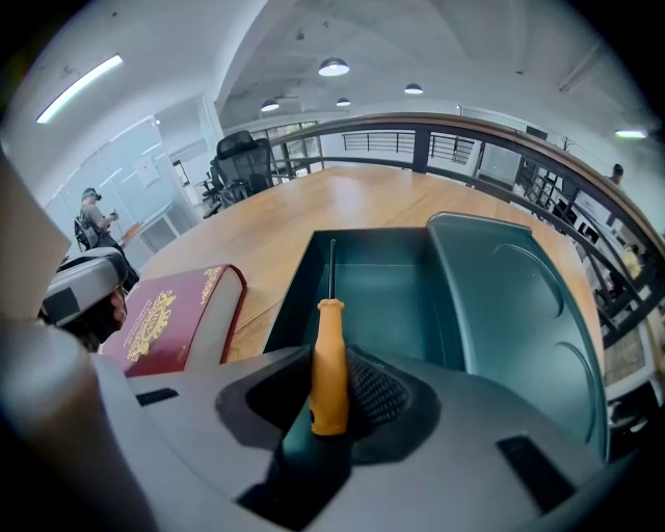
| deeper of the surface at <315, 205> and the screwdriver near <329, 344> | The surface at <315, 205> |
| the surface at <350, 153> distance from viewpoint | 576.6 cm |
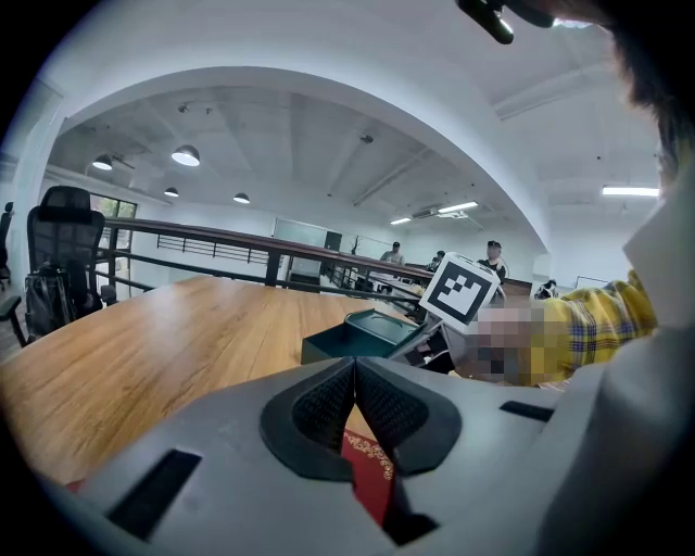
| deeper of the surface at <250, 160> and the container near <353, 337> | The surface at <250, 160> |
| the surface at <323, 129> distance from viewpoint | 264.7 cm |
